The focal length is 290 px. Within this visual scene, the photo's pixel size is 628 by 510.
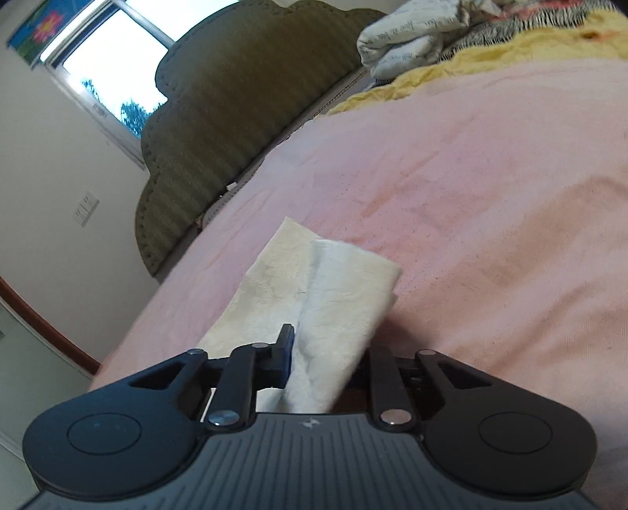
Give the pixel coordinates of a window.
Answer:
(114, 71)

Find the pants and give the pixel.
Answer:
[334,283]

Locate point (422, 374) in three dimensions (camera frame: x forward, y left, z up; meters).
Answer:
(0.078, -0.032, -0.031)

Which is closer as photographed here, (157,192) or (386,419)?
(386,419)

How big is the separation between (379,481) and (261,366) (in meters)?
0.059

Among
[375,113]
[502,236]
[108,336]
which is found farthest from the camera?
[108,336]

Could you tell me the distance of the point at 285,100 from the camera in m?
1.263

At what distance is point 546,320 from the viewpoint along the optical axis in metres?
0.072

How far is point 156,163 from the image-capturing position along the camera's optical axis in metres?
1.183

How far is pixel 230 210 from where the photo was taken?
0.586 m

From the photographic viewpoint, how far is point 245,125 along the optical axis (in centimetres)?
124.0

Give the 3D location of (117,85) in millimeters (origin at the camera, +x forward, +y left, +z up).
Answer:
(1038, 1024, 950)

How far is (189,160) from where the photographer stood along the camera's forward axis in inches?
47.95

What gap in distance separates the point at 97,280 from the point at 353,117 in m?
1.536

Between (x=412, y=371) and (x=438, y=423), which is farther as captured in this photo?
(x=412, y=371)

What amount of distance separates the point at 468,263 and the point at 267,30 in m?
1.593

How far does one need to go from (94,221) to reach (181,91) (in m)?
0.786

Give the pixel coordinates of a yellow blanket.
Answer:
(510, 51)

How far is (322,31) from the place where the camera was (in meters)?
1.194

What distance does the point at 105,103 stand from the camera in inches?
41.11
